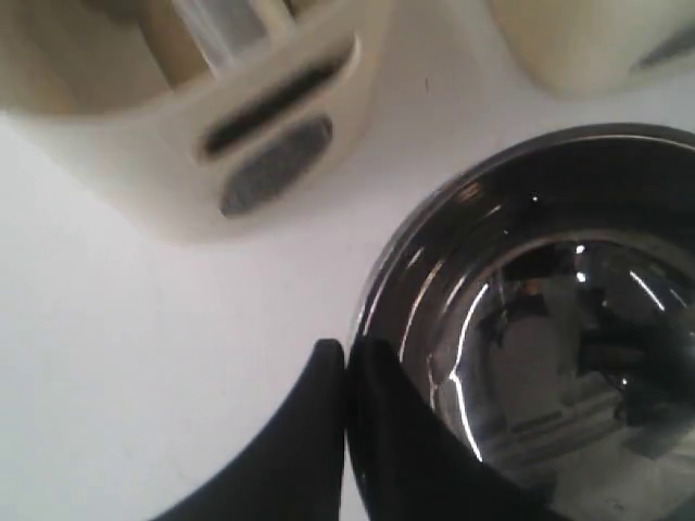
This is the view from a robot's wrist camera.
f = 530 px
So how far away from us is the surface at (x=241, y=229) in this picture (cm)?
30.4cm
What's the camera depth reading for the surface at (x=335, y=48) (cm)?
20.7cm
I'm trying to tell which is farther from the camera, the surface at (x=80, y=149) or the surface at (x=73, y=231).
the surface at (x=73, y=231)
What distance separates the surface at (x=324, y=159) from the camera (cm)?
29.3cm
What distance is the surface at (x=138, y=398) from the camera at (cm)?
27.5cm
Estimate the distance from the camera to the surface at (x=24, y=342). I need it in cm.
28.0cm
Based on this photo, what's the distance between the surface at (x=24, y=342) and the surface at (x=80, y=149) (cm)?
15.4cm
